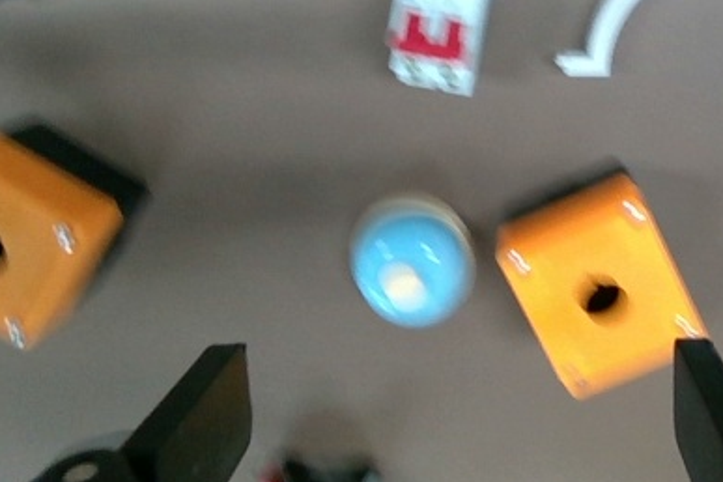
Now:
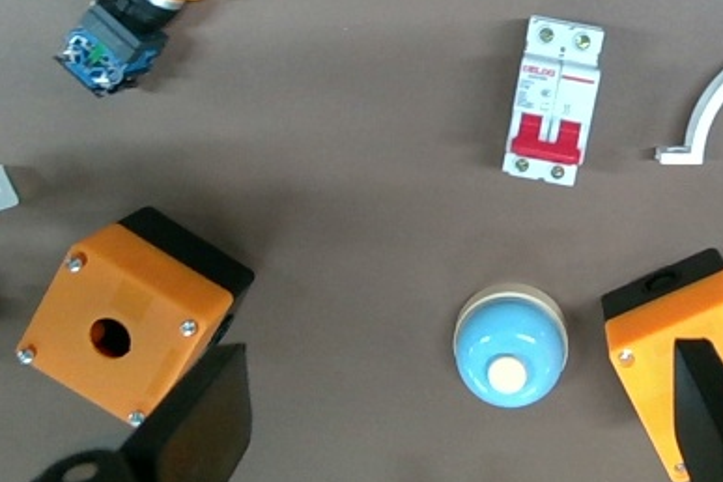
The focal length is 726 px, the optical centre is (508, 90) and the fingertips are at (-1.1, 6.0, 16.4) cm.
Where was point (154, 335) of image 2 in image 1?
[35, 250]
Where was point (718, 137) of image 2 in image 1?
[621, 44]
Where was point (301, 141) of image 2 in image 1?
[188, 44]
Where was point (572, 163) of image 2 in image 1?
[465, 68]
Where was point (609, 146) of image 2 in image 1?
[509, 52]
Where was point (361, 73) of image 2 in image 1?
out of view
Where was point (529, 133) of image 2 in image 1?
[418, 35]
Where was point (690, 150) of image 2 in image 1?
[592, 57]
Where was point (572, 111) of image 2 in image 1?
[465, 13]
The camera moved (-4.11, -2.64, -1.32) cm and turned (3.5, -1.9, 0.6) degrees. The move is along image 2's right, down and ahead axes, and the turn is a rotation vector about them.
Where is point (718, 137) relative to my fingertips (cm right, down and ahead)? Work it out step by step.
In image 1: (621, 44)
Lens distortion: small
Without the rotation = (621, 44) rotated by (-3.5, 1.9, -0.6) degrees = (645, 87)
Parallax in x = 645 - 718 = -73 px
Pixels from centre = 645 - 508 = 137 px
Depth = (focal length * move right - pixels from centre * move ahead) / parallax = (726 * (-4.11) - 137 * (-1.32)) / (-73) = (-2983.86 - (-180.84)) / (-73) = -2803.02 / (-73) = 38.4 cm
Right of the camera = (x - centre x) * depth / focal length = (718 - 508) * 38.4 / 726 = 11.1 cm
Down from the camera = (y - centre y) * depth / focal length = (137 - 90) * 38.4 / 726 = 2.5 cm
From the fingertips = (right, down, depth) - fingertips = (11.1, 2.5, 38.4) - (-1.1, 6.0, 16.4) = (12.2, -3.5, 22.0) cm
Is that point where the fingertips would close? no
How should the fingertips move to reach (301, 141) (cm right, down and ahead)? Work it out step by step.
In image 1: (188, 44)
Lens distortion: small
Without the rotation = (188, 44) rotated by (-3.5, 1.9, -0.6) degrees = (217, 92)
Parallax in x = 217 - 301 = -84 px
Pixels from centre = 217 - 508 = -291 px
Depth = (focal length * move right - pixels from centre * move ahead) / parallax = (726 * (-4.11) - (-291) * (-1.32)) / (-84) = (-2983.86 - 384.12) / (-84) = -3367.98 / (-84) = 40.1 cm
Right of the camera = (x - centre x) * depth / focal length = (301 - 508) * 40.1 / 726 = -11.4 cm
Down from the camera = (y - centre y) * depth / focal length = (141 - 90) * 40.1 / 726 = 2.8 cm
From the fingertips = (right, down, depth) - fingertips = (-11.4, 2.8, 40.1) - (-1.1, 6.0, 16.4) = (-10.3, -3.2, 23.7) cm
Is that point where the fingertips would close? no
